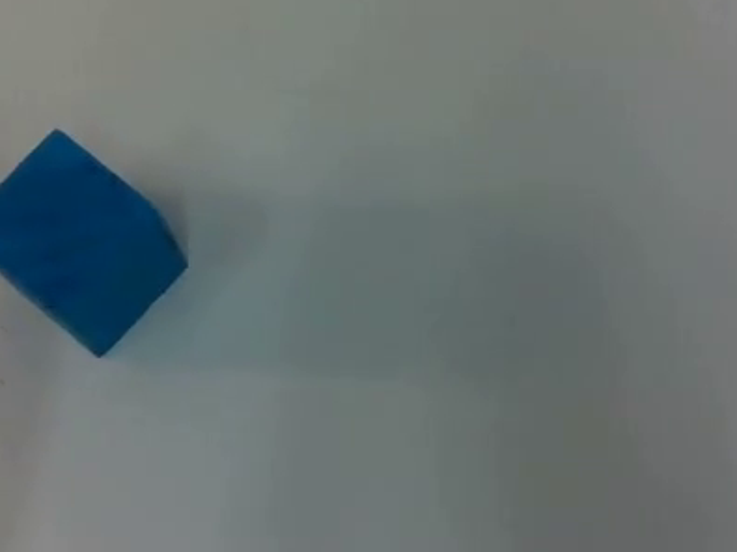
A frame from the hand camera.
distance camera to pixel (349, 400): 0.40 m
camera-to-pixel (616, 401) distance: 0.40 m
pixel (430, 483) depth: 0.39 m
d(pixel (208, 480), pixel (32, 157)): 0.13 m
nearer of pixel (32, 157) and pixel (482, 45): pixel (32, 157)
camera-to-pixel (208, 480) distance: 0.39 m
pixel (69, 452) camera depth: 0.40 m
